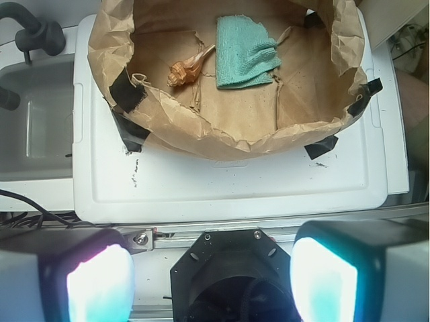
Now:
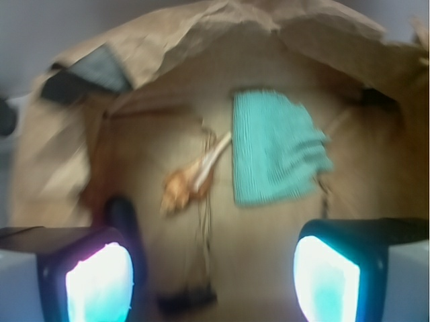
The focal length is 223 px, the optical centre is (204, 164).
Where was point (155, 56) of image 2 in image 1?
out of view
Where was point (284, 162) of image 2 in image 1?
[248, 59]
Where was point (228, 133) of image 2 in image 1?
[213, 44]
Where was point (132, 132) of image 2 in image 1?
[150, 43]
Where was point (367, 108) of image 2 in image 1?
[307, 29]
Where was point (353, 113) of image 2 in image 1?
[298, 32]
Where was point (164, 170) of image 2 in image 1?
[171, 66]
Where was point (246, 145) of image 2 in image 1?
[224, 49]
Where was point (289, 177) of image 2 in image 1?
[252, 69]
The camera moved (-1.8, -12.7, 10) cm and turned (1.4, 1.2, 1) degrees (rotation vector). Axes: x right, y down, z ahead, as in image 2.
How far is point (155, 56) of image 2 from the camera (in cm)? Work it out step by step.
In image 1: out of view, so can't triangulate
Depth by eye ≈ 10.2 cm
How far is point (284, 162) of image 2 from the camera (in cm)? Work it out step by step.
In image 1: (248, 59)
Lens distortion: small
With the camera's turn undone = (248, 59) rotated by (-1.4, -1.2, -1) degrees = (241, 65)
Parallax in y = 65 − 162 = -97 px
Pixels from centre = 65 − 164 = -99 px
Depth = (focal length × move down − pixels from centre × move ahead) ÷ parallax = (223 × (-12.7) − (-99) × 10) ÷ (-97) = (-2832.1 − (-990)) ÷ (-97) = -1842.1 ÷ (-97) = 19.0 cm
